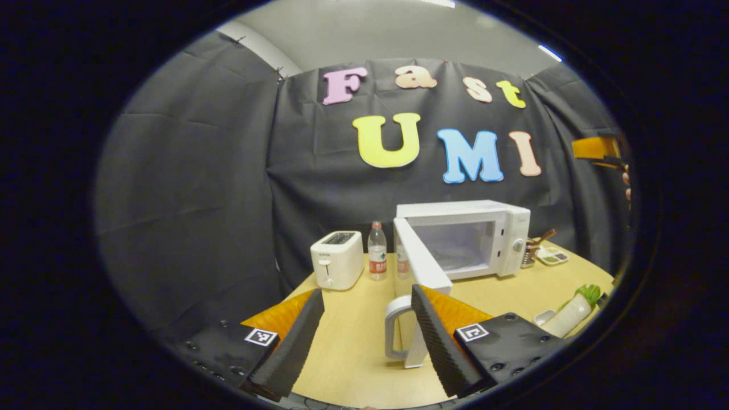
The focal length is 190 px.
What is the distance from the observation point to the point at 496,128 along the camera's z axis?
77.7cm

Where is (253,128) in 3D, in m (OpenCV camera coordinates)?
(-0.611, -0.494, 0.780)

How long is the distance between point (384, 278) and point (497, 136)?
1.055m

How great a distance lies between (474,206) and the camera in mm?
575

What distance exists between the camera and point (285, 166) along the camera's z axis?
2.966ft

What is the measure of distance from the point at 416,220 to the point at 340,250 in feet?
0.817

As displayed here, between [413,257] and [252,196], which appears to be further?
[252,196]

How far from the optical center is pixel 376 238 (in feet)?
2.095

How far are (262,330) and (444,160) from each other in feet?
3.188

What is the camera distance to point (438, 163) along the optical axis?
2.786 feet

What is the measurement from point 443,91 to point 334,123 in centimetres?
70.4

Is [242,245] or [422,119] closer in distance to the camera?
[242,245]

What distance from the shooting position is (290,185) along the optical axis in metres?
0.901

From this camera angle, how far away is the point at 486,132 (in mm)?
787

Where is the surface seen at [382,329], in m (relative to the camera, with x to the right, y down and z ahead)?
(0.045, 0.344, 0.358)

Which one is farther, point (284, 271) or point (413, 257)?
point (284, 271)

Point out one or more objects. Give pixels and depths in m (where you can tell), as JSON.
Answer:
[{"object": "clear bottle", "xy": [375, 259]}, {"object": "food", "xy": [572, 312]}, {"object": "microwave", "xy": [462, 239]}, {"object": "small white tray", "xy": [544, 316]}, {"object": "white toaster", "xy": [337, 259], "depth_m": 0.538}, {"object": "pale wooden table", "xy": [353, 353]}]

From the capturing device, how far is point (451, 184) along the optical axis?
847mm
